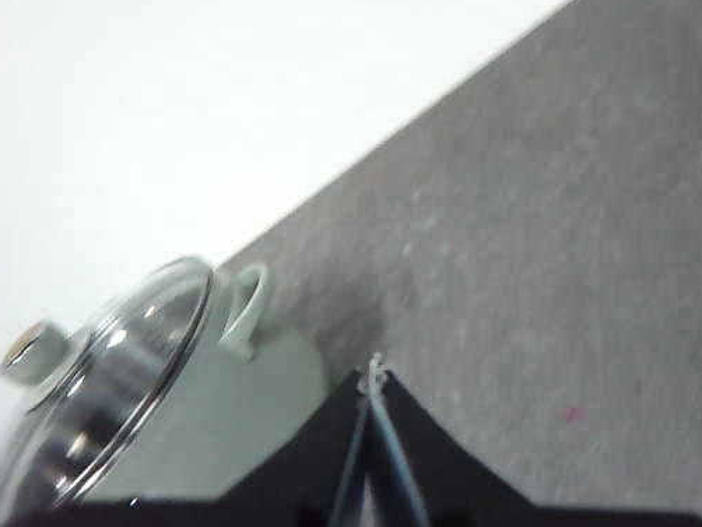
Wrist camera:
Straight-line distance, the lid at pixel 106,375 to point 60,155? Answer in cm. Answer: 40.9 cm.
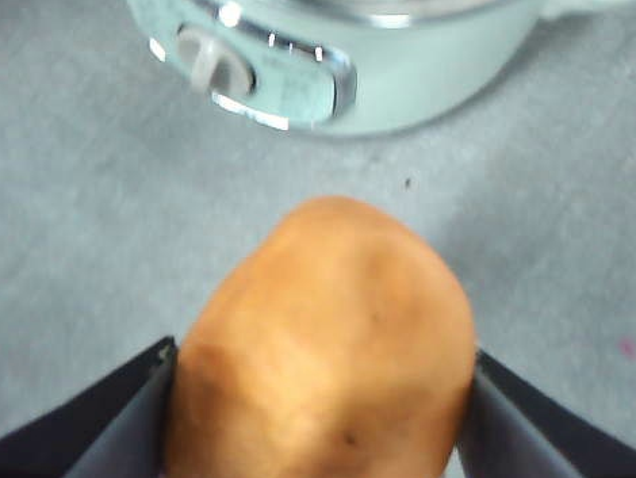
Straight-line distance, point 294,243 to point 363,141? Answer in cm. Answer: 27.4 cm.
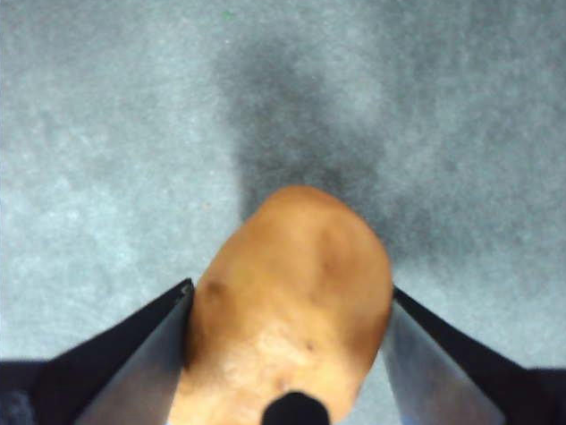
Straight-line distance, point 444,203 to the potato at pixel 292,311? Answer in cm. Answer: 7.2 cm.
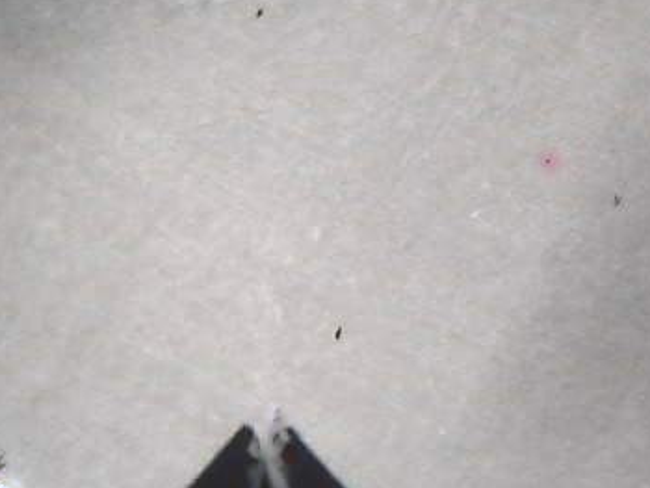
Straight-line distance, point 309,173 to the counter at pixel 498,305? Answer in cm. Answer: 11.0 cm.
